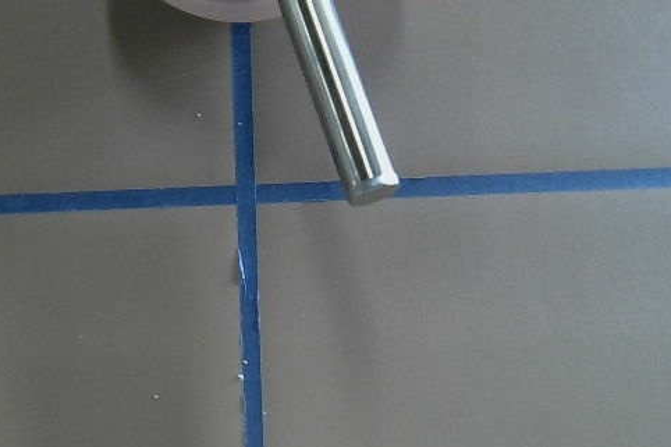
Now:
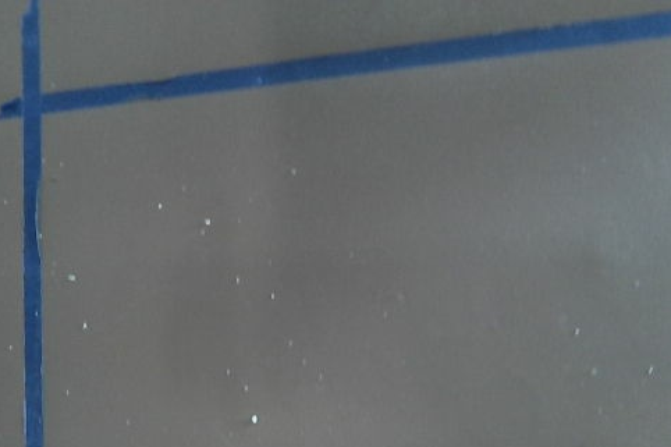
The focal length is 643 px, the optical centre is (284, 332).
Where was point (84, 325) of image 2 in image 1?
out of view
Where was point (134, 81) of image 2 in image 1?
out of view
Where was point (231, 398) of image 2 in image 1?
out of view
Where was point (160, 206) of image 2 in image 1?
out of view
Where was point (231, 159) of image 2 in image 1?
out of view
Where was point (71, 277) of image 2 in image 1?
out of view
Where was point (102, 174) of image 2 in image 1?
out of view
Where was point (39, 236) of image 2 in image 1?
out of view
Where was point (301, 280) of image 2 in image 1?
out of view
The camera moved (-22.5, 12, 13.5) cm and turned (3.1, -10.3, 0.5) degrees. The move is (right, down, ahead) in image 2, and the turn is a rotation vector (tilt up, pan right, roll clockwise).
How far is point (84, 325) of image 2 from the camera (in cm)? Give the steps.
Same point in image 1: out of view, so can't triangulate
Depth ≈ 30.5 cm
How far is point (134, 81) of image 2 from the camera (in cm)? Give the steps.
Same point in image 1: out of view, so can't triangulate
Depth ≈ 29.6 cm
